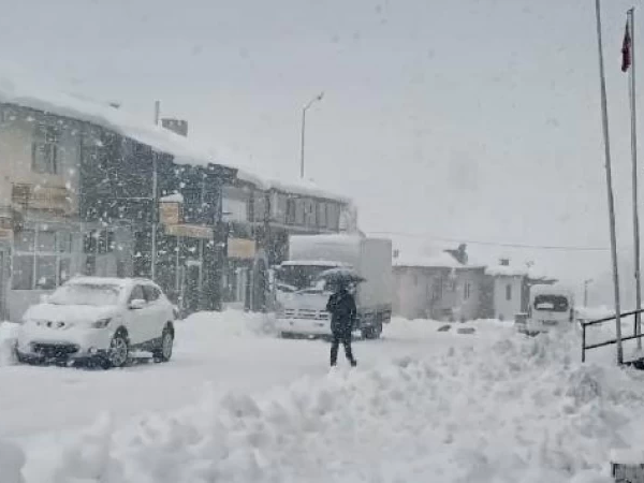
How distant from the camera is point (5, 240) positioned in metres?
31.6

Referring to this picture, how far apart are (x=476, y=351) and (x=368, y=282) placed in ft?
40.2

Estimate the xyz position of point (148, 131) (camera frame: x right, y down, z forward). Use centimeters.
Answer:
(-710, -451, 4064)

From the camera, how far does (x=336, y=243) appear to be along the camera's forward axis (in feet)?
103

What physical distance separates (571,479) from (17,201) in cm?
2642

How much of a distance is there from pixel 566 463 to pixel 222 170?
36926mm

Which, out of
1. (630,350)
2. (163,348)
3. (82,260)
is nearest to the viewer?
(163,348)

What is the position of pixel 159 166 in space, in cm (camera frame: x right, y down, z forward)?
(-683, -313, 4167)

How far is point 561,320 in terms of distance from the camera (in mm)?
39679

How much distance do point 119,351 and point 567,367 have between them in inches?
320

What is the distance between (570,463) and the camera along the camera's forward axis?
30.2ft

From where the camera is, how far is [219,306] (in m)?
46.3

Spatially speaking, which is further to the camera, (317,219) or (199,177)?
(317,219)

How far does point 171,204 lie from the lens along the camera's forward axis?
38464mm

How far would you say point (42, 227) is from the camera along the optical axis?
33.8 metres

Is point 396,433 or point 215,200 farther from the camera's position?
point 215,200

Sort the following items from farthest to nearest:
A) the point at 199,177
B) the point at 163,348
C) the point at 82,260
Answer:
the point at 199,177
the point at 82,260
the point at 163,348

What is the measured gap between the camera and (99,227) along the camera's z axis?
37278 millimetres

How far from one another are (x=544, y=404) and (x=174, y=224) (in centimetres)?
2753

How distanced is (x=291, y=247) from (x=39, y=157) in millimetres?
9230

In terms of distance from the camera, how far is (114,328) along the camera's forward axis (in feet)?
59.9

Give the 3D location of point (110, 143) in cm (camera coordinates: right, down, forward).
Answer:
(-801, -371, 3744)

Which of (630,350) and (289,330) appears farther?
(289,330)
